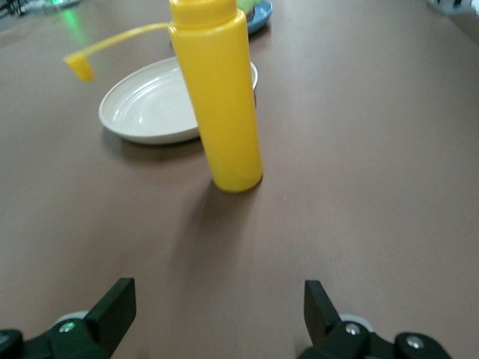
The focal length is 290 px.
measured fingertip distance to the bottle located at (x=208, y=31) - 14 cm
